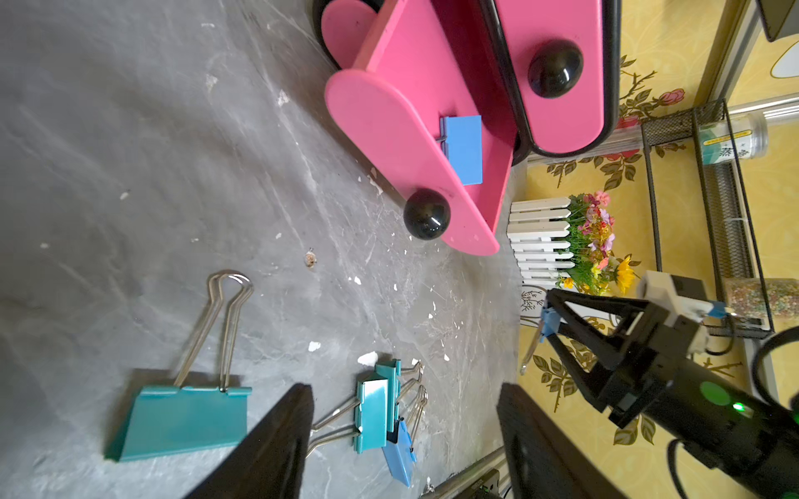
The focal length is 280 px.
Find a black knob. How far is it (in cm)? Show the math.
Location: (556, 66)
Endpoints: (533, 58), (578, 80)
Apparent size = sqrt((578 - 533)**2 + (80 - 58)**2) = 50 px
True size ~ 3.0 cm
Distance from the camera = focal length * true size / apparent size = 280 * 3.0 / 50 = 16.8 cm
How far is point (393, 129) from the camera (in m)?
0.139
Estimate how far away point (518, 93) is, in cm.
20.7
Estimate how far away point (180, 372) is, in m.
0.135
